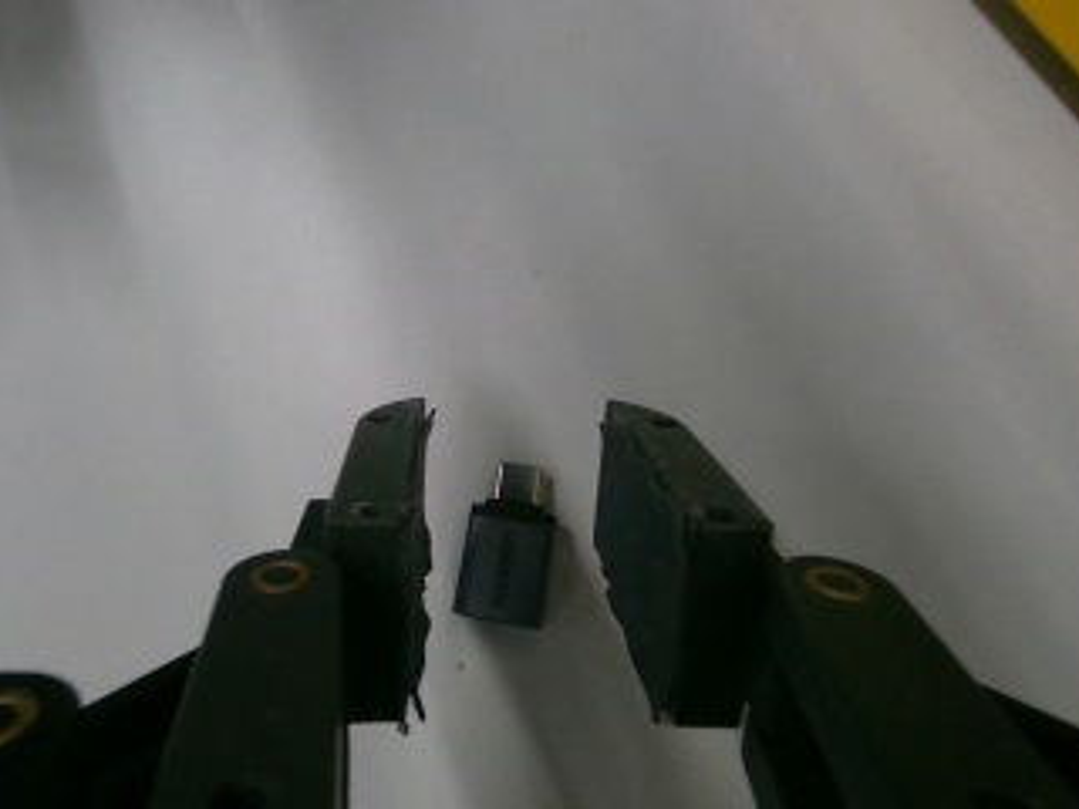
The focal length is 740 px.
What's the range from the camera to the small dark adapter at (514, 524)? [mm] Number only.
120

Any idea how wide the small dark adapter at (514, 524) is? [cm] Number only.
1.4

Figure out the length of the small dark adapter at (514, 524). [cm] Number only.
2.6

